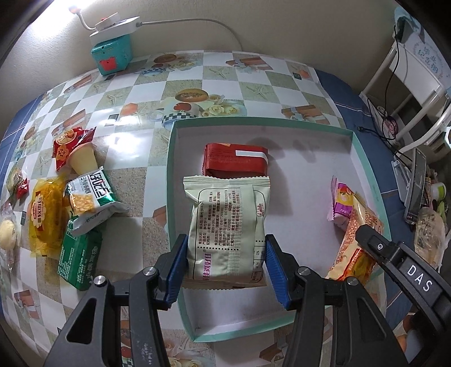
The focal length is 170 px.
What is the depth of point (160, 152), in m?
0.202
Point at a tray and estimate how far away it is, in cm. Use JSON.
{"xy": [307, 153], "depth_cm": 22.6}
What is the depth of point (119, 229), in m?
0.163
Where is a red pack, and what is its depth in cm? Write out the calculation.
Pixel: (224, 161)
Edges: (203, 160), (267, 163)
Span in the image = sqrt((267 - 203)**2 + (163 - 160)**2) = 64 px
True span ~ 6.7 cm
Depth = focal length * true span / span in the image = 170 * 6.7 / 64 = 17.8 cm
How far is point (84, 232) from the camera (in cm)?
12.4
